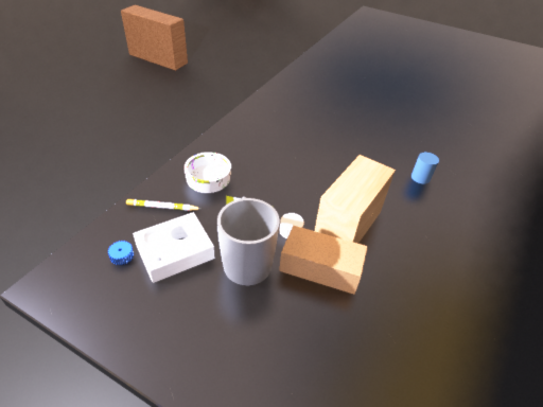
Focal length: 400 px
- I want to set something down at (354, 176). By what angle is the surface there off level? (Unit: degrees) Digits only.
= 0
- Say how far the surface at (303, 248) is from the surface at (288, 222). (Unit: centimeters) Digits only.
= 8.2
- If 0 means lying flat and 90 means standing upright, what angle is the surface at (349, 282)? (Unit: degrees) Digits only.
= 90
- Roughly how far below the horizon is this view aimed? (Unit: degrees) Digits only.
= 44
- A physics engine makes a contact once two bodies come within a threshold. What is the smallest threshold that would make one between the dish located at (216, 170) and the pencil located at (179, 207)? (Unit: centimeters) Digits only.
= 4.3
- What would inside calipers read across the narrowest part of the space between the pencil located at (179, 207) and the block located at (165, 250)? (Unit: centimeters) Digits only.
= 3.2
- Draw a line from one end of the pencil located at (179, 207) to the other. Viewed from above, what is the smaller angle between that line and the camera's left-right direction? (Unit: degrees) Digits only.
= 4
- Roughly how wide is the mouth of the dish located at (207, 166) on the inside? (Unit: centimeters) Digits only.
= 7.7
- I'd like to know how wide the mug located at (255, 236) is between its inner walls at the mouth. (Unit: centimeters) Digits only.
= 7.8
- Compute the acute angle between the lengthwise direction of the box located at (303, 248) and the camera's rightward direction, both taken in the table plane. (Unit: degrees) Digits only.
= 19
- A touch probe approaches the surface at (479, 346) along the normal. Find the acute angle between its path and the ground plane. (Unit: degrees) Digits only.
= 90
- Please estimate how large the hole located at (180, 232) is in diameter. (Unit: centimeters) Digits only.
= 3.1
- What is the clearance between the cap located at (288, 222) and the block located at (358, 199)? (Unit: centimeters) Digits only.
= 2.2
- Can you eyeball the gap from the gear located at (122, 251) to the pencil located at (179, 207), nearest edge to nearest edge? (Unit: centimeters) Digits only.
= 9.0
